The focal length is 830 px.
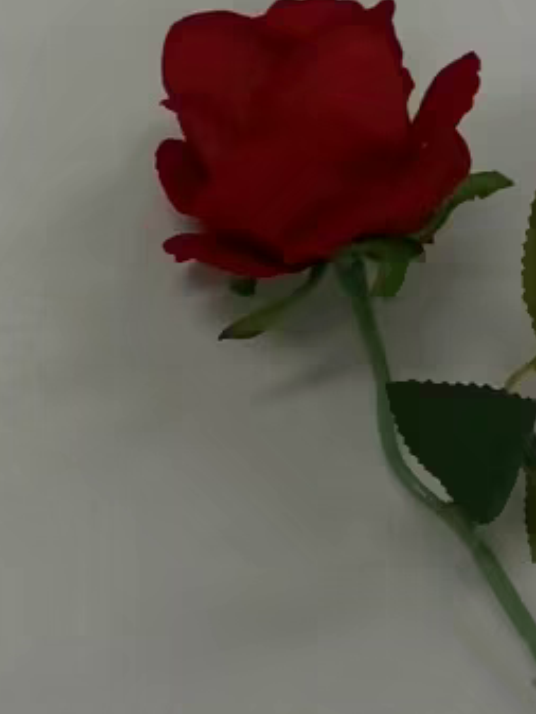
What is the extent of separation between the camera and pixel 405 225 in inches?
8.15

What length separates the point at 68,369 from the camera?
0.233m

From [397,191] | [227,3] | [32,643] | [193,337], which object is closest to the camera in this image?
[397,191]

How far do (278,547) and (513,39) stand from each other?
192 millimetres

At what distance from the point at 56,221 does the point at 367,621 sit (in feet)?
0.473

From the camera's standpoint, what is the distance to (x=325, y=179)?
0.194m

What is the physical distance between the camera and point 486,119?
0.276 metres

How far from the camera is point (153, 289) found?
0.243 meters

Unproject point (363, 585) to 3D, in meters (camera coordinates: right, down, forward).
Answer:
(0.027, 0.064, 0.237)

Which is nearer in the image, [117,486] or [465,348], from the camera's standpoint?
[117,486]

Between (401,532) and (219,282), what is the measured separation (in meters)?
0.090

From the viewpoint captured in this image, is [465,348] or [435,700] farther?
[465,348]

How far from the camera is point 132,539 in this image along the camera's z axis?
0.228 m

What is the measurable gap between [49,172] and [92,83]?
3.3 cm

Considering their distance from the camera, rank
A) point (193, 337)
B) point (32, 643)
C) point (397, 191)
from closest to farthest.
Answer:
1. point (397, 191)
2. point (32, 643)
3. point (193, 337)

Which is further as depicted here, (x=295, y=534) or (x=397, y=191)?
(x=295, y=534)

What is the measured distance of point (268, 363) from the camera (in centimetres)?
24.5

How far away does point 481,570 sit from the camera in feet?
0.800

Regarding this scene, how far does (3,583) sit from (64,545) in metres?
0.018

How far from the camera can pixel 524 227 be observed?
27.0cm

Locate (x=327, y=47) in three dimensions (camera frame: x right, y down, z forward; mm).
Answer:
(14, -74, 192)

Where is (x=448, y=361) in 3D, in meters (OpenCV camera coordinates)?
(0.055, 0.001, 0.256)

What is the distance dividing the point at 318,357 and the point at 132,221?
0.068 metres
